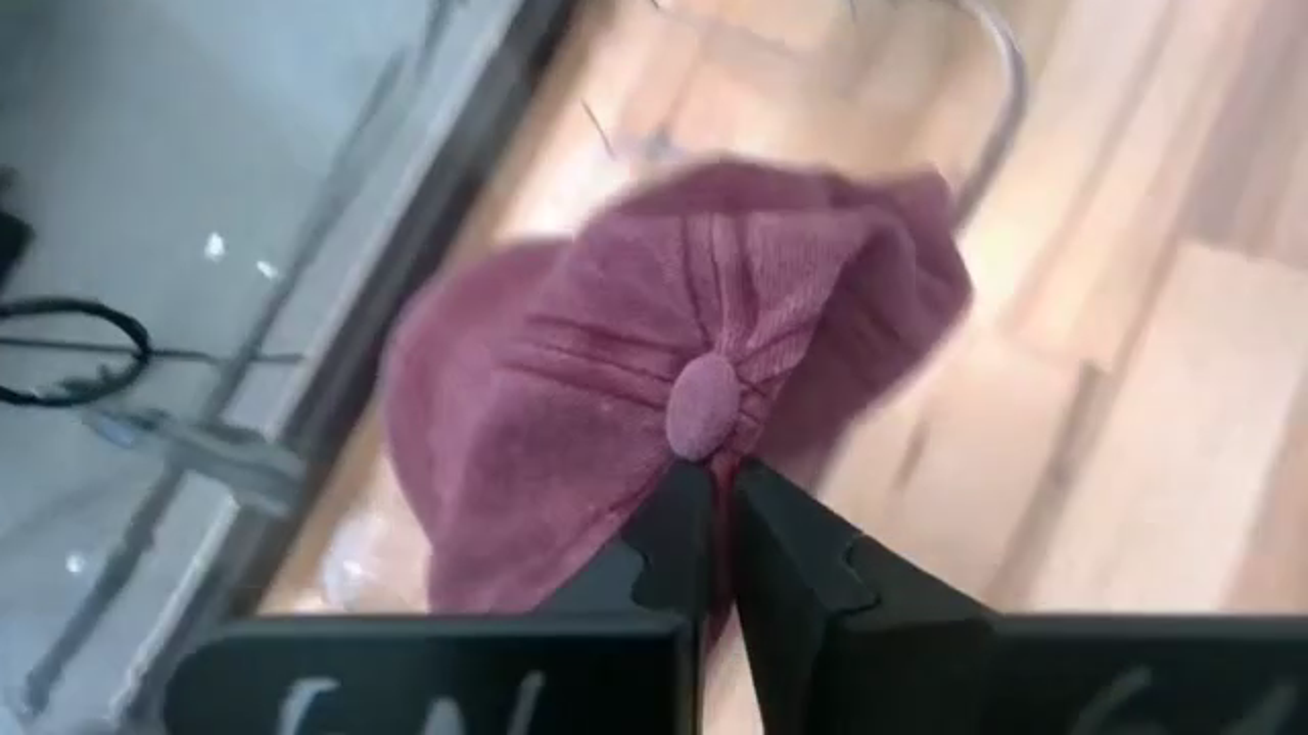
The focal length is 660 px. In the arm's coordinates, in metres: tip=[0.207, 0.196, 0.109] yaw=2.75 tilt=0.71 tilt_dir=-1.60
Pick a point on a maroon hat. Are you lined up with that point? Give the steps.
Maroon hat: at (673, 409)
Spot straight below the gripper: (796, 536)
Gap right in the image ≈ -0.005 m
Gap up in the image ≈ 0.011 m
Image right, in the arm's axes = (cos(yaw), sin(yaw)) = (cos(2.75), sin(2.75)) = (-0.924, 0.382)
Image up, in the arm's axes = (-sin(yaw), cos(yaw)) = (-0.382, -0.924)
Move = gap right × image right + gap up × image up = -0.005 × (-0.924, 0.382) + 0.011 × (-0.382, -0.924) = (0.000, -0.012) m
Target = tip + move = (0.207, 0.196) + (0.000, -0.012) = (0.207, 0.184) m
Distance to move = √(0.000² + (-0.012)²) = 0.012 m
Lined up (within 0.02 m)? 0.012 < 0.02, so yes
